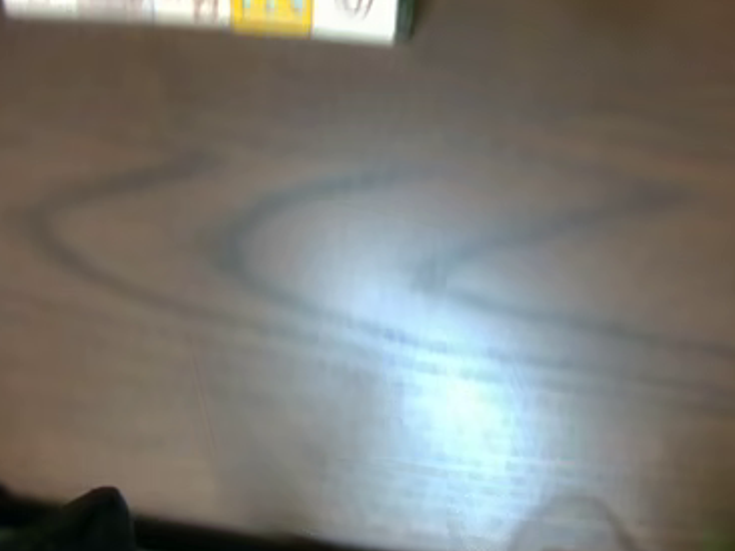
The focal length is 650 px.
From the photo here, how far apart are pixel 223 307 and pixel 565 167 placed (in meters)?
0.168

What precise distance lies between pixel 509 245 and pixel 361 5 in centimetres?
10.9

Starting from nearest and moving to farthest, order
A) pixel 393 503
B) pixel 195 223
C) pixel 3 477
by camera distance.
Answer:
pixel 195 223 < pixel 393 503 < pixel 3 477

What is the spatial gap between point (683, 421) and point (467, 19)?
19.3 cm

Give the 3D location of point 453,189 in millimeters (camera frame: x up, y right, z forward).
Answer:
(35, 36, 267)

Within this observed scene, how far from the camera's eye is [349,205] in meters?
0.281

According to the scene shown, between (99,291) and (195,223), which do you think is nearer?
(195,223)

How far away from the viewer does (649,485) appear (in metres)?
0.285

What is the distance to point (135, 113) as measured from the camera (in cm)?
29.5

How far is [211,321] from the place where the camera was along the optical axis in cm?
31.7

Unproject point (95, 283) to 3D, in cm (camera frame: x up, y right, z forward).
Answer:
(-0.4, -12.9, 32.8)

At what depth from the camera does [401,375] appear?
0.300 metres

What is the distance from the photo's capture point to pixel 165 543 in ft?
1.197

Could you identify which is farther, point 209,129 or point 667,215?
point 209,129

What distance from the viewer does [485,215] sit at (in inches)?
10.51

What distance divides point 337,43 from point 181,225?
108 millimetres

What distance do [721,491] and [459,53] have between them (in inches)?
8.87

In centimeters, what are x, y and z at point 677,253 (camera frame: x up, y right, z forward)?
(0.9, 12.6, 25.1)

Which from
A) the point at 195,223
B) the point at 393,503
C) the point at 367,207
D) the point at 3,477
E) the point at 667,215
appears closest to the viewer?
the point at 667,215

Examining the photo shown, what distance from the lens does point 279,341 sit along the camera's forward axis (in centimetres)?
31.2

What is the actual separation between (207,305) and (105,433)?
0.103m

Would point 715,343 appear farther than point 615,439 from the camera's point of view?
No

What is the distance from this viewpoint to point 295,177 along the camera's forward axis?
0.284 m
